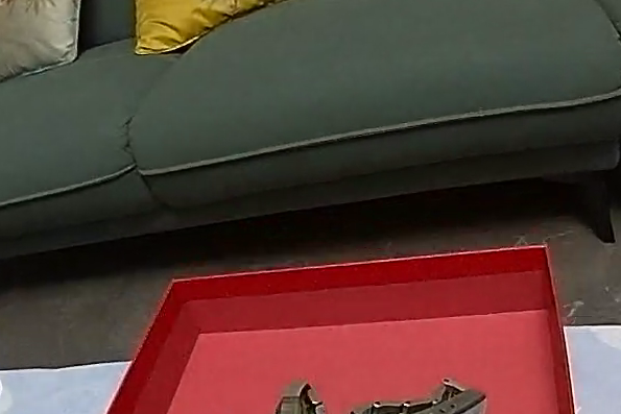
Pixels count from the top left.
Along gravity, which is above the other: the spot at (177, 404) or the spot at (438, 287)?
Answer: the spot at (438, 287)
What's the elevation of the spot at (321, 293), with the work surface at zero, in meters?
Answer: roughly 0.027 meters
